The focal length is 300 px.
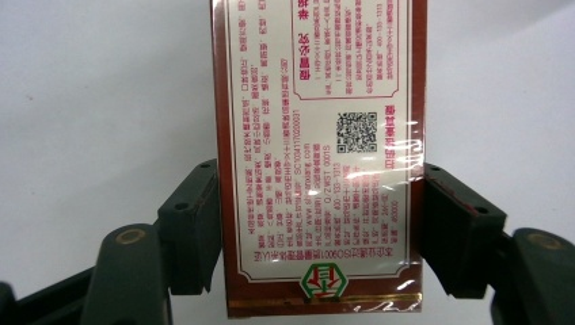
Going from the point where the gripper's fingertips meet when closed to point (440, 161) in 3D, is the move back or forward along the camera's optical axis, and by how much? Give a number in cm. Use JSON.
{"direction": "forward", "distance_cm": 3.4}

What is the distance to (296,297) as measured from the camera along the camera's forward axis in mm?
78

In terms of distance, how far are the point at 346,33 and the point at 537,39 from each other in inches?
5.88

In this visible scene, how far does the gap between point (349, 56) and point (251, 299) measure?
6.8 cm

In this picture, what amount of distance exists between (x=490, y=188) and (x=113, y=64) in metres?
0.19

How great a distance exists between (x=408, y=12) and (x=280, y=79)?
0.04 metres

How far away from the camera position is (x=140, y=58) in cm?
13.7

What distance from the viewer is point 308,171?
75 millimetres

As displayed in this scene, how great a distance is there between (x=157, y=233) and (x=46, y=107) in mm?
113

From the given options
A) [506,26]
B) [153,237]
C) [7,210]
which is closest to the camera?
[153,237]

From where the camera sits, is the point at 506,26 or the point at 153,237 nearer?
the point at 153,237

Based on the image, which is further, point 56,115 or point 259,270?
point 56,115

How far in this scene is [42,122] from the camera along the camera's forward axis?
13.2 centimetres

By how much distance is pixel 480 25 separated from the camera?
0.503 ft

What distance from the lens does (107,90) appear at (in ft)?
0.44

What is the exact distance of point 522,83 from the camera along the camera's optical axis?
0.504 ft

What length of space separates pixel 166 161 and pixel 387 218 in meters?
0.10

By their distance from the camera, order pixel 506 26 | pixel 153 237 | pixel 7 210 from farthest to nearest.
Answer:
pixel 506 26 > pixel 7 210 > pixel 153 237

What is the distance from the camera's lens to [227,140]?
0.246ft

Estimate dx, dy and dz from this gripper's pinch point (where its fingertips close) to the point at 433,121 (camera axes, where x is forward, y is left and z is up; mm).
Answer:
(35, -64, 29)

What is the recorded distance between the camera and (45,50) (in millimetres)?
133

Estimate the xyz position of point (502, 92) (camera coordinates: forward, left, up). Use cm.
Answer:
(15.2, -11.2, 3.7)

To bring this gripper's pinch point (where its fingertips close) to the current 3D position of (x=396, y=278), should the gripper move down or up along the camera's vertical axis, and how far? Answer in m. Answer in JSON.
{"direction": "down", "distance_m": 0.023}

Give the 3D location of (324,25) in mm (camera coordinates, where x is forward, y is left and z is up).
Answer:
(72, -9, 34)

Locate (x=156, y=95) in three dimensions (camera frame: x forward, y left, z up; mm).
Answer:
(137, 61, 31)

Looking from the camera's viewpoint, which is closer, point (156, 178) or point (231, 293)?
point (231, 293)

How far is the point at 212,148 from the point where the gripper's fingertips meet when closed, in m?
0.05
